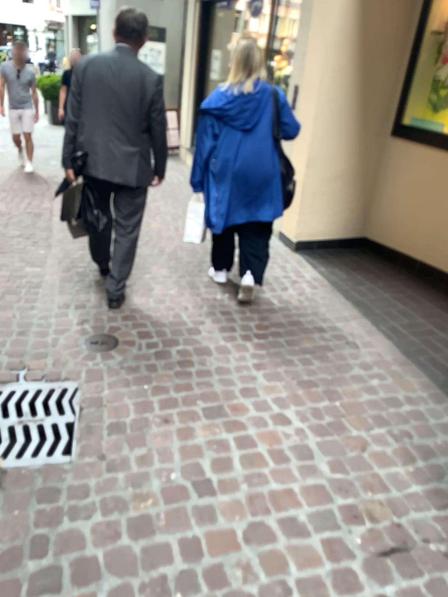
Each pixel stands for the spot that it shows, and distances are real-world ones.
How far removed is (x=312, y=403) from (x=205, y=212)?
1.39 m

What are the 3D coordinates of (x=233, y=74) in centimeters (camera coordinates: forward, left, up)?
(280, -6, 124)

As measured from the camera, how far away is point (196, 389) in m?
2.33

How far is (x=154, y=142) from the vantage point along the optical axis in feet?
9.20

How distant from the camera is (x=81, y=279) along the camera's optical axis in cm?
343

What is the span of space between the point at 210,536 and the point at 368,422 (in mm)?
930

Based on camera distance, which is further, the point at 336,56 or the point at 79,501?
the point at 336,56

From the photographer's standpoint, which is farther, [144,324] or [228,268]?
[228,268]

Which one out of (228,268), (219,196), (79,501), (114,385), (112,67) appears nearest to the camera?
(79,501)

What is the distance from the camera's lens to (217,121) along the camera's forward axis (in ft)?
9.45

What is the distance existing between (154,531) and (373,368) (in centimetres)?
148

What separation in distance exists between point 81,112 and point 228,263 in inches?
55.4

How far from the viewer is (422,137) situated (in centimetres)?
382

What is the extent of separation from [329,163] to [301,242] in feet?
2.37

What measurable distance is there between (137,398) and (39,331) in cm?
83

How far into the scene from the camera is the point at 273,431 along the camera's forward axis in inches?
81.4

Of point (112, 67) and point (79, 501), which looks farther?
point (112, 67)

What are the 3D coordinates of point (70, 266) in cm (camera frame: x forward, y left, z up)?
(368, 114, 20)

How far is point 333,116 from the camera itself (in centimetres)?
403

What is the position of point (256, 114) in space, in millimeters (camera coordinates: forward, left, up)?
(2828, -193, 1023)

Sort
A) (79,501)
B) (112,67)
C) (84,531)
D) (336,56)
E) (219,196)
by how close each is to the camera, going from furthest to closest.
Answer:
1. (336,56)
2. (219,196)
3. (112,67)
4. (79,501)
5. (84,531)

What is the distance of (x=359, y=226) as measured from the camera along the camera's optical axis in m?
4.51

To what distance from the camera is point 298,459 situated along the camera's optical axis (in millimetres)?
1913
